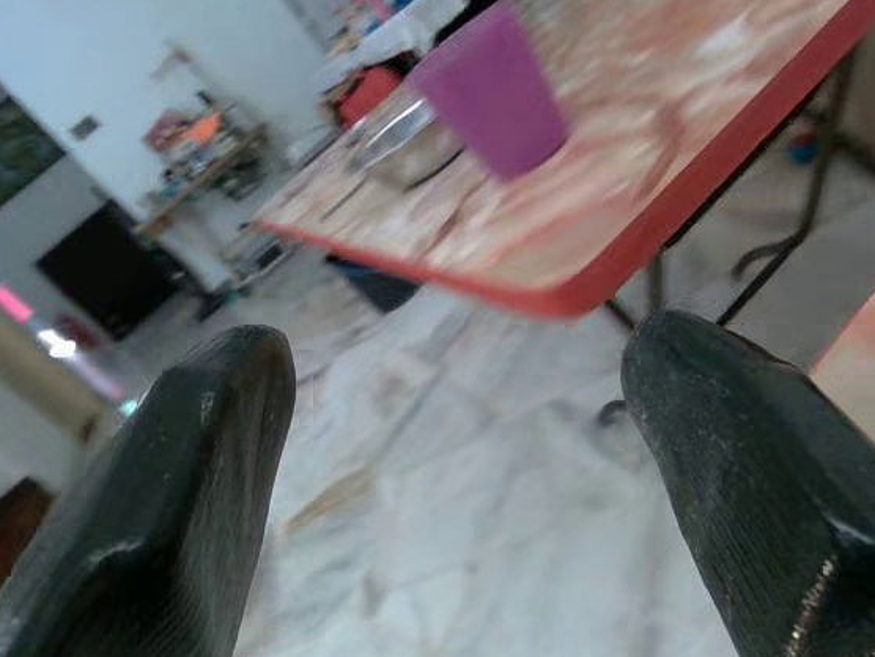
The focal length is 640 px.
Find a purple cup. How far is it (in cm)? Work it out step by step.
Position in the image: (505, 89)
Edge pixels: (458, 132), (541, 62)
Size in pixels = √((541 - 458)² + (132 - 62)²) = 109 px
Physical size ≈ 6.2 cm
Depth = focal length · physical size / size in pixels = 640 · 6.2 / 109 = 36.4 cm
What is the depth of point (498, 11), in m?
0.355
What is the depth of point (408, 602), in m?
1.197
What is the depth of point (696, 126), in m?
0.284
